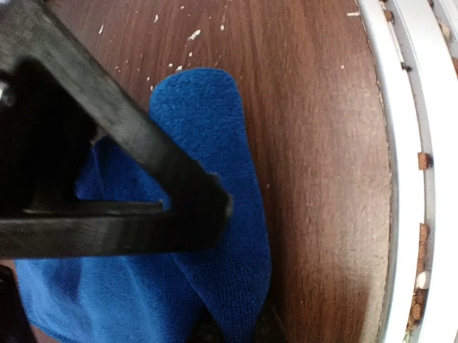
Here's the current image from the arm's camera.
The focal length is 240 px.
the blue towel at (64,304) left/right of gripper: left
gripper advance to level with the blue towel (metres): 0.014
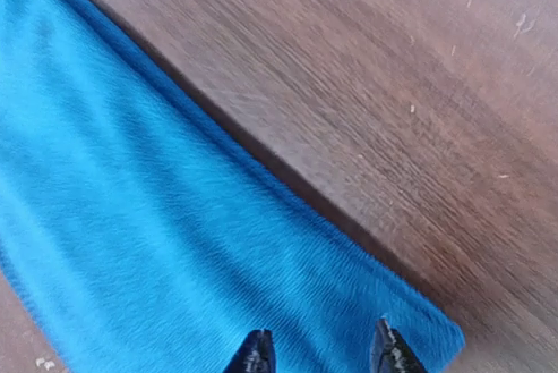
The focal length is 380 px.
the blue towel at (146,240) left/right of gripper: left
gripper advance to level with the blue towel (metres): 0.049
